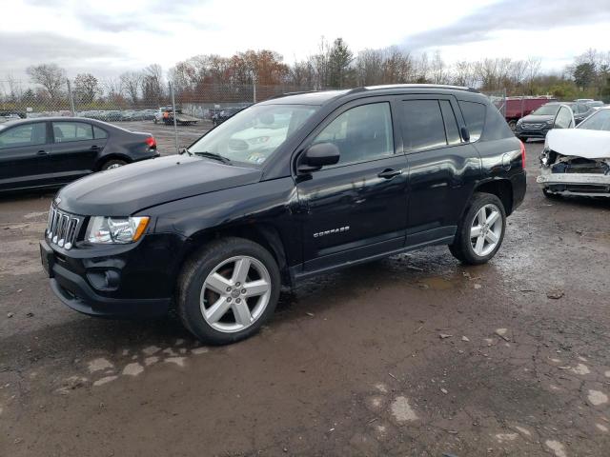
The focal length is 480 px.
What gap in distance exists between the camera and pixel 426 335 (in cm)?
381

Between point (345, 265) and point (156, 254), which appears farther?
point (345, 265)

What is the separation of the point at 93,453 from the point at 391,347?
2.08 m

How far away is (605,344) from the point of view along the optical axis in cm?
366

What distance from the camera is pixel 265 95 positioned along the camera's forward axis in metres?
17.9

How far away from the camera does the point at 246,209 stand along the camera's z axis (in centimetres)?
352

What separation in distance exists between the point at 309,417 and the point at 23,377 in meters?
1.95

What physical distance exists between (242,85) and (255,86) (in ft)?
1.92

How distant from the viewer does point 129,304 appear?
10.8 ft

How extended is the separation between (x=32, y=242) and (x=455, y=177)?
5392 mm

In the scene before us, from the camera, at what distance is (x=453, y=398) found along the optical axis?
2979 mm

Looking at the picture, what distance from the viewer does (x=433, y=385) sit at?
3.13 metres

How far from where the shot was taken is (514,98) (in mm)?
29281

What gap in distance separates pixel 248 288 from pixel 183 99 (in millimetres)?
14197

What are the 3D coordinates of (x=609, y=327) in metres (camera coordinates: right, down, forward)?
(2.47, 0.80, 3.94)

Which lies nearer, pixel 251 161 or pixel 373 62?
pixel 251 161

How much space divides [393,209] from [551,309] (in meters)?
1.65

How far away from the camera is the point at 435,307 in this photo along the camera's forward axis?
14.2 feet

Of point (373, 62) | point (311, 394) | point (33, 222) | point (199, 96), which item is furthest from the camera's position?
point (373, 62)

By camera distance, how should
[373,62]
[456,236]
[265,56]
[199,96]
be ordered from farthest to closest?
[265,56], [373,62], [199,96], [456,236]

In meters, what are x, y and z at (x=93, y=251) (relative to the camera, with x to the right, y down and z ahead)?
(-1.41, 0.16, 3.24)

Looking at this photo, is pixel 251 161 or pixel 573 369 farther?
pixel 251 161

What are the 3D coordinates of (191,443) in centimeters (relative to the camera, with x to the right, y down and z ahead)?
(-61, 116, 261)
